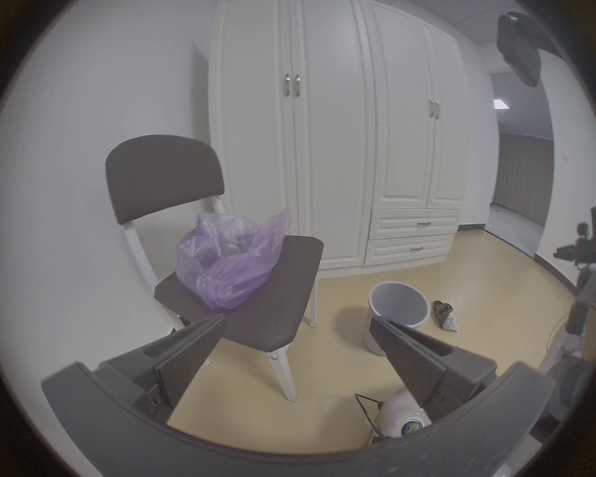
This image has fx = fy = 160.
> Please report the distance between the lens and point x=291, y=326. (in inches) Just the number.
9.0
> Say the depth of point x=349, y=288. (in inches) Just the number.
35.9
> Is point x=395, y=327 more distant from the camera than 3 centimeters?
Yes.
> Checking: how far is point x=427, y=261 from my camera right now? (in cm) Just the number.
101.4
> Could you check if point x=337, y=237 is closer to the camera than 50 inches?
Yes.
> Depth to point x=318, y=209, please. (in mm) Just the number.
804
